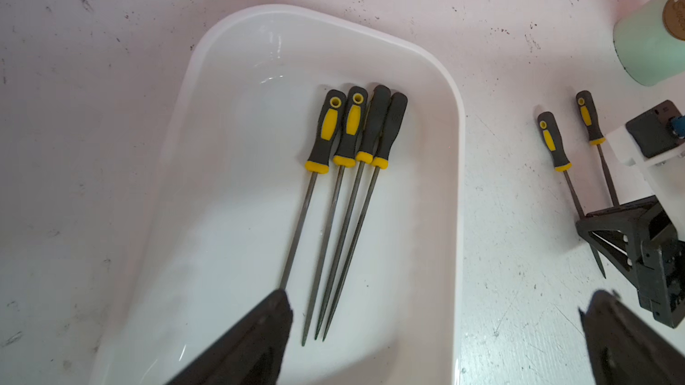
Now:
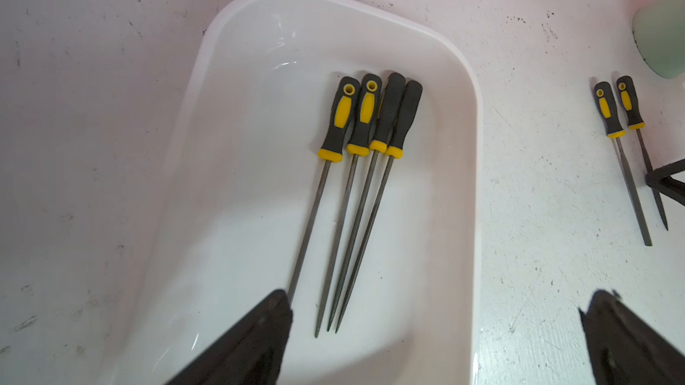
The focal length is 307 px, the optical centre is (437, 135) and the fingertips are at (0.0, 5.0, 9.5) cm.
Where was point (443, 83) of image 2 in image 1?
[427, 95]
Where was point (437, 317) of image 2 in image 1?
[421, 323]
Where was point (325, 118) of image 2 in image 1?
[312, 131]
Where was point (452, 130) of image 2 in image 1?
[436, 140]
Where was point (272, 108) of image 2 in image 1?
[259, 121]
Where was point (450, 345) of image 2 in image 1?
[433, 350]
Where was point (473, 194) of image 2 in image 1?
[455, 204]
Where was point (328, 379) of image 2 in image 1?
out of view
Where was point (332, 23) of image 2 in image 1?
[318, 39]
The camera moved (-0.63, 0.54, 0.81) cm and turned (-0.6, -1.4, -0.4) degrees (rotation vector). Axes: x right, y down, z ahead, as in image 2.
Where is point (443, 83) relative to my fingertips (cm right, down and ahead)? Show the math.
In image 1: (427, 95)
Lens distortion: small
With the camera's turn undone = (427, 95) rotated by (0.6, 1.4, 0.4) degrees = (435, 92)
Disparity in y = 92 - 83 = 9 px, too small to triangulate
Estimated depth ≈ 24.4 cm
Right of the camera ≈ 0.5 cm
Down from the camera ≈ -3.9 cm
Offset = (right, down, depth) - fingertips = (0.5, -3.9, 24.4) - (0.0, 5.0, 9.5) = (0.5, -8.9, 14.9) cm
If I closed now, would that point be between the fingertips? no
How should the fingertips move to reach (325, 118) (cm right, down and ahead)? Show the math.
In image 1: (312, 131)
Lens distortion: small
With the camera's turn undone = (312, 131) rotated by (0.6, 1.4, 0.4) degrees = (321, 127)
Disparity in y = 127 - 118 = 9 px, too small to triangulate
Estimated depth ≈ 23.3 cm
Right of the camera = (x - centre x) · depth / focal length = (325 - 437) · 23.3 / 307 = -8.5 cm
Down from the camera = (y - centre y) · depth / focal length = (118 - 135) · 23.3 / 307 = -1.3 cm
Offset = (right, down, depth) - fingertips = (-8.5, -1.3, 23.3) - (0.0, 5.0, 9.5) = (-8.5, -6.3, 13.8) cm
If I closed now, would that point be between the fingertips? no
